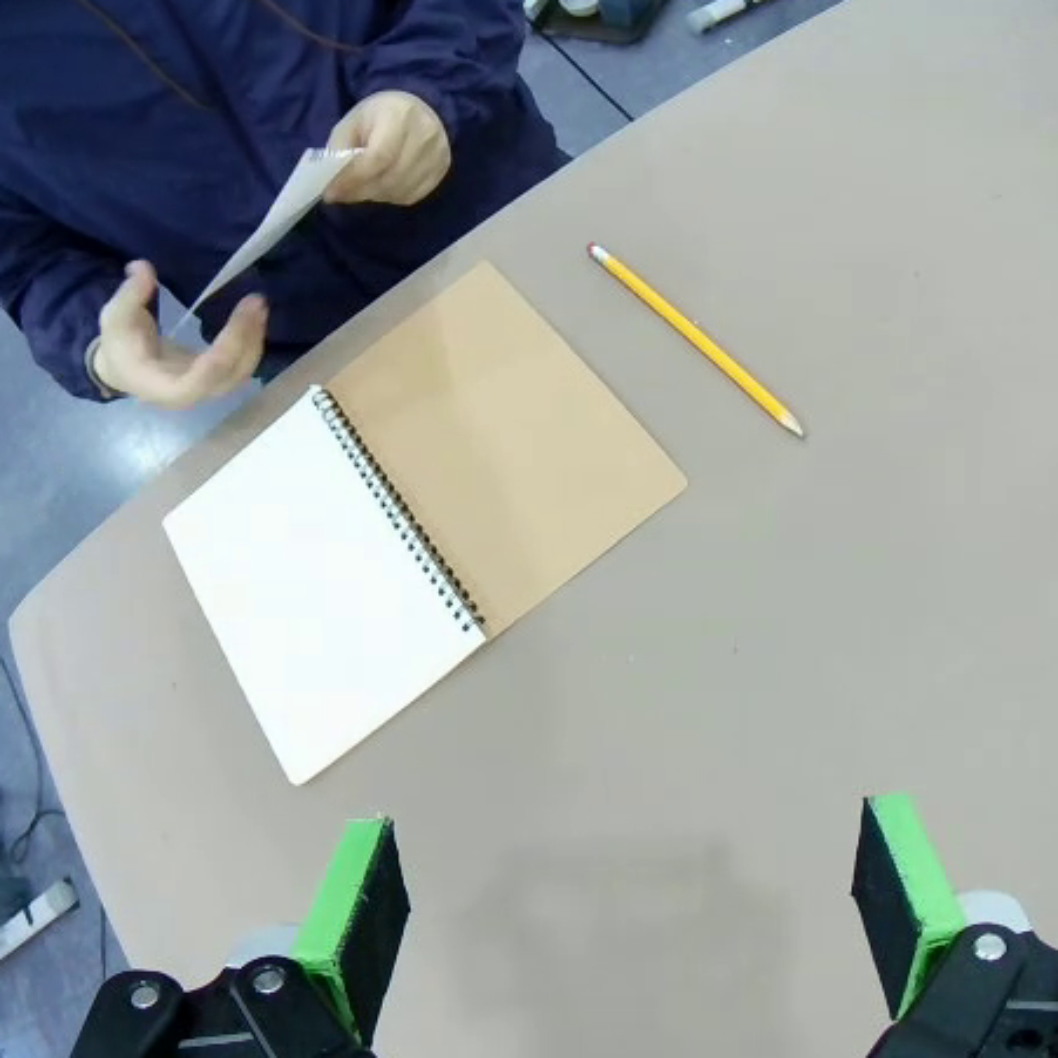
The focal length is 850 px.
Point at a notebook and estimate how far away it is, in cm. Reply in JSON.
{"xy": [435, 489], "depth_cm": 49.2}
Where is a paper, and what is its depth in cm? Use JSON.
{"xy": [334, 625], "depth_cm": 48.2}
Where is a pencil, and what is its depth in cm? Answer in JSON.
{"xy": [615, 266], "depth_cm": 49.5}
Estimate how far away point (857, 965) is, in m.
0.361
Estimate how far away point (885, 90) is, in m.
0.492
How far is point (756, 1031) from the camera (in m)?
0.364
